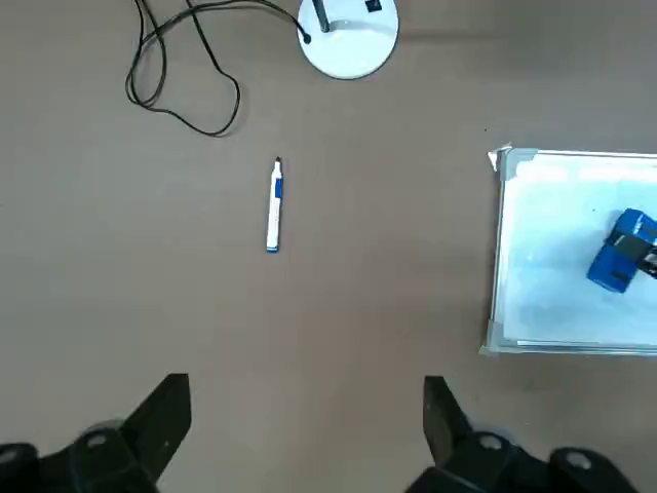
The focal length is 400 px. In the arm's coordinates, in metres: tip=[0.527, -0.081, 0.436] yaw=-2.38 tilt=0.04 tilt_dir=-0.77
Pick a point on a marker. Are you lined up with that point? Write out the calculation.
Marker: pixel (277, 175)
Going straight down, the gripper lands at: (330, 260)
Error right in the image ~ -0.075 m
Error up in the image ~ 0.123 m
Image right, in the arm's axes = (cos(yaw), sin(yaw)) = (cos(-2.38), sin(-2.38)) = (-0.724, -0.690)
Image up, in the arm's axes = (-sin(yaw), cos(yaw)) = (0.690, -0.724)
Move = error right * image right + error up * image up = -0.075 * (-0.724, -0.690) + 0.123 * (0.690, -0.724) = (0.139, -0.037) m
Target = tip + move = (0.527, -0.081) + (0.139, -0.037) = (0.666, -0.118) m
Distance to move = sqrt(0.139**2 + (-0.037)**2) = 0.144 m
Lined up (within 0.02 m)? 0.144 >= 0.02, so no
